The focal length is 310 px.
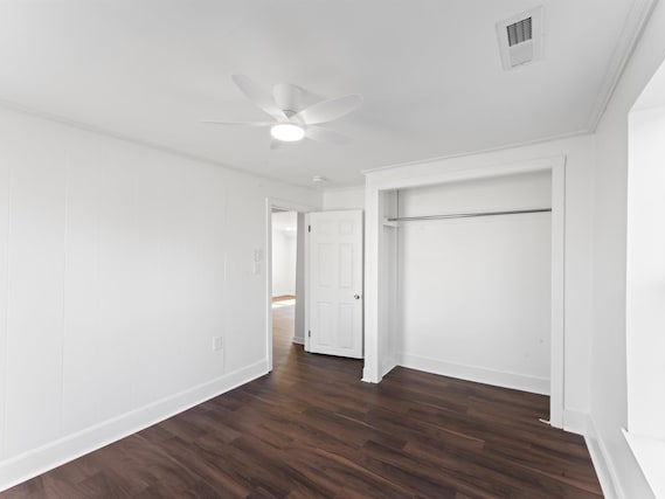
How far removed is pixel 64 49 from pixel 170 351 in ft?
7.70

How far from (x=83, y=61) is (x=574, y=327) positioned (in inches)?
144

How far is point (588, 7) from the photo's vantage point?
1.16 metres

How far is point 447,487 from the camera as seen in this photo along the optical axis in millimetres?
1911

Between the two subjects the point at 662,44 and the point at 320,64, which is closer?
the point at 662,44

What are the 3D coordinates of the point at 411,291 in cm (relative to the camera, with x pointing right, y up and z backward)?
(102, -54, -395)

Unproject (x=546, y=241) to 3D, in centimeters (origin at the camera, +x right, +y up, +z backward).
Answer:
(220, 8, -312)

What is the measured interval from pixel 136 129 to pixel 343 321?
315cm

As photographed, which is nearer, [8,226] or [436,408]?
[8,226]

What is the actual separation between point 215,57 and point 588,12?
1.60 meters

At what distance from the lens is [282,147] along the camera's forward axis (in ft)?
9.29

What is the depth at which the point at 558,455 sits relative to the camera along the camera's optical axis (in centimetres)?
219

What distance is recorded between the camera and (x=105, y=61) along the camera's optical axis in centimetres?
159

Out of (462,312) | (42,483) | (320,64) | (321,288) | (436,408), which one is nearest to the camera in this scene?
(320,64)

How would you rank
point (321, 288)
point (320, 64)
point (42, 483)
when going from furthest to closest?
point (321, 288), point (42, 483), point (320, 64)

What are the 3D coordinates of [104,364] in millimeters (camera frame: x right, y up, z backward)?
(-1757, -887, -2504)

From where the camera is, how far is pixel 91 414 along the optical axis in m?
2.42

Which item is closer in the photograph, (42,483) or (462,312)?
(42,483)

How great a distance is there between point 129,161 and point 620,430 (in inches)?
147

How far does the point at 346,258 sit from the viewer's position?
4.29 m

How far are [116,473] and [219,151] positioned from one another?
2.55m

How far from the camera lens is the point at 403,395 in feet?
10.4

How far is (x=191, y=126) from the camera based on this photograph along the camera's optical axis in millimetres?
2396
